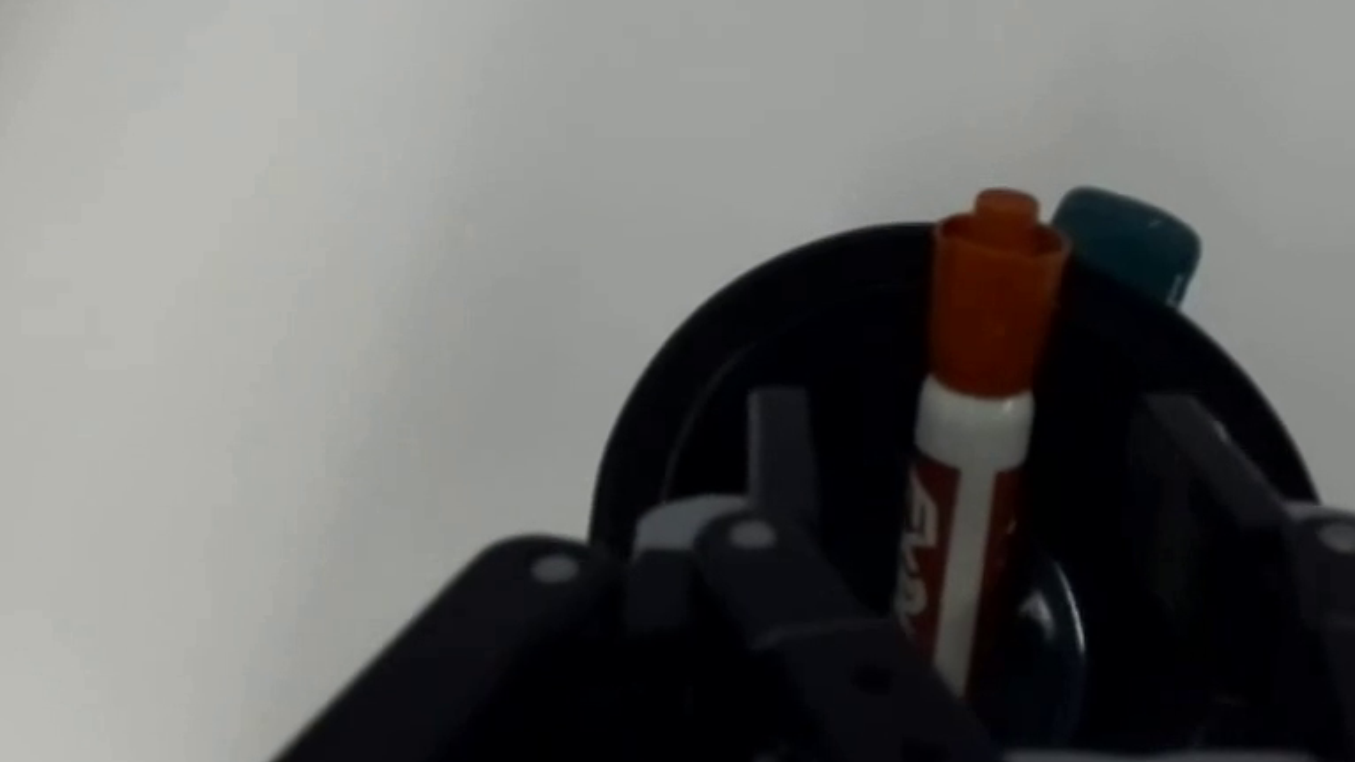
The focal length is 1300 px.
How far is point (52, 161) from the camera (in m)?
0.298
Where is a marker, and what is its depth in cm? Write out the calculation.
Position in the image: (1000, 253)
Endpoints: (915, 434), (1026, 446)
Span in pixels = sqrt((1026 - 915)**2 + (446 - 434)**2) = 112 px
Real span ~ 1.6 cm
Distance = focal length * real span / span in pixels = 1300 * 1.6 / 112 = 18.6 cm
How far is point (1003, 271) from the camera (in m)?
0.171
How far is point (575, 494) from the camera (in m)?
0.271
